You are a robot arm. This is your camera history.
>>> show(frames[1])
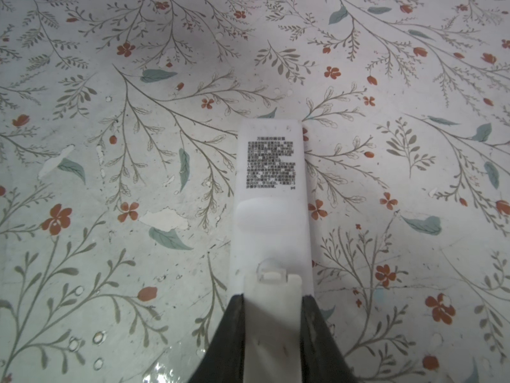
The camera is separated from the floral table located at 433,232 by fifteen centimetres.
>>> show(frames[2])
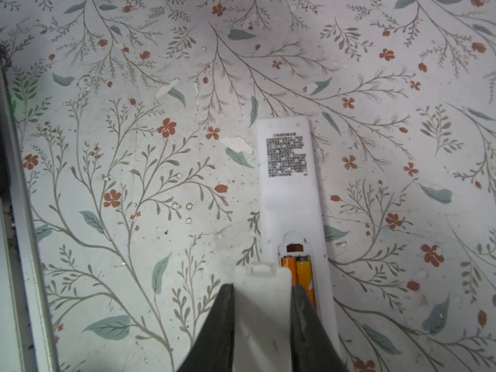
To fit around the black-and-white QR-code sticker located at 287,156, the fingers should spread three centimetres.
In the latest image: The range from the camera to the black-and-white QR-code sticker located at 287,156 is eighteen centimetres.
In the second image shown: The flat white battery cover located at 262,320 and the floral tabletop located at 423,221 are seventeen centimetres apart.
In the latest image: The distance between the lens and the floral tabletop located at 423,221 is eighteen centimetres.
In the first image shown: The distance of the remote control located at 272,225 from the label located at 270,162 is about four centimetres.
